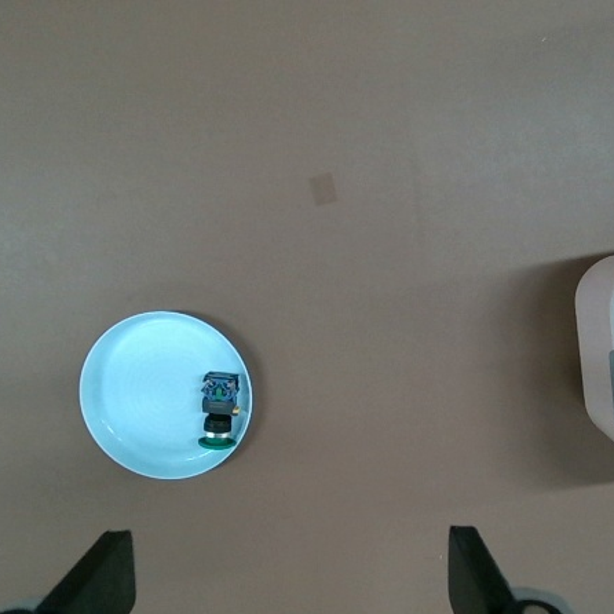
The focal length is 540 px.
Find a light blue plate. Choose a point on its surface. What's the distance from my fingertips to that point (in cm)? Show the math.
Where the fingertips would meet: at (294, 538), depth ≈ 16.4 cm
Light blue plate: at (145, 371), depth ≈ 57.9 cm
Forward = object depth − fingertip depth = 57.9 − 16.4 = 41.5 cm
Right of the fingertips ≈ -18.8 cm
Down from the fingertips ≈ -2.5 cm
Total distance = √(forward² + right² + down²) = √(41.5² + (-18.8)² + (-2.5)²) = 45.6 cm
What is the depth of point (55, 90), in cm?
54.0
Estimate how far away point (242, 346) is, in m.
0.578
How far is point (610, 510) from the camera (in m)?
0.601
